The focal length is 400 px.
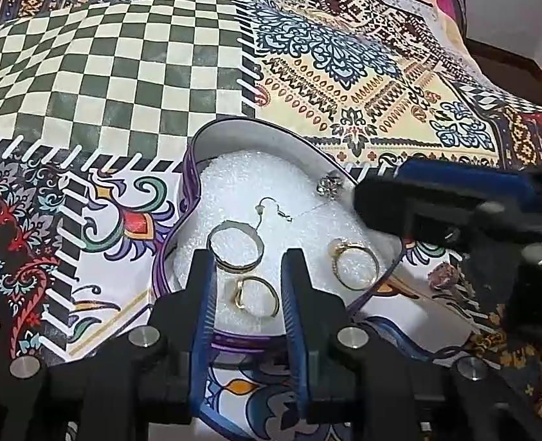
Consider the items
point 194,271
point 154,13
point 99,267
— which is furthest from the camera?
point 154,13

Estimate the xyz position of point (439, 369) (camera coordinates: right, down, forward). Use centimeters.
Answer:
(3.6, 3.3, 7.6)

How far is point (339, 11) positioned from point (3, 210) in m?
0.500

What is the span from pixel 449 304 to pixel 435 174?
3.64 inches

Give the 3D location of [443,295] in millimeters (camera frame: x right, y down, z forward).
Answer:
(93, 42, 196)

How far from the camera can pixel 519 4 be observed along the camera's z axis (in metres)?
1.470

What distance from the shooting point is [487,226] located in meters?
0.091

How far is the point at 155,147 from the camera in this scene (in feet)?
0.619

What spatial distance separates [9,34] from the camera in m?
0.200

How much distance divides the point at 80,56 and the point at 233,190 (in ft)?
0.378

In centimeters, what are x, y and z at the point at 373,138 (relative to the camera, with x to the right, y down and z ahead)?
(5.8, -4.5, 21.4)

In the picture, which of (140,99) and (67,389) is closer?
(67,389)

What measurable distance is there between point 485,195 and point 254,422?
4.20 inches

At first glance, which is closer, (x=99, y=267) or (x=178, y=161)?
(x=99, y=267)

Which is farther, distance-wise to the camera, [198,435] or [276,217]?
[276,217]

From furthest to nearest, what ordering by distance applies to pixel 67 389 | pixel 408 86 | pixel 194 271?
pixel 408 86
pixel 194 271
pixel 67 389

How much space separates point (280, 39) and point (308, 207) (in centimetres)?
11.9

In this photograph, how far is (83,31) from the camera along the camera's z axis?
0.635 ft

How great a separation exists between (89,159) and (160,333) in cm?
12.3

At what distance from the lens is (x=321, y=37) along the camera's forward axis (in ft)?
0.813

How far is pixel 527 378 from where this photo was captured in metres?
0.176

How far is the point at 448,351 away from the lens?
174 millimetres

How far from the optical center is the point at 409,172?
0.455 ft
